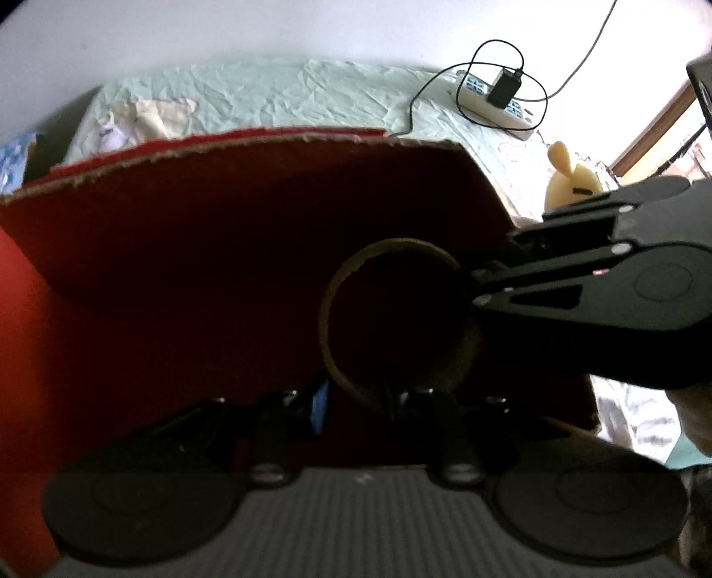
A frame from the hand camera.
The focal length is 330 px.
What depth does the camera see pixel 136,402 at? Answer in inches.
7.1 inches

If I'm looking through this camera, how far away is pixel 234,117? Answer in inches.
13.2 inches

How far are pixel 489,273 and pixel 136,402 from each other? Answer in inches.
9.0 inches

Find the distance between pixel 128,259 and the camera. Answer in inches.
6.8 inches

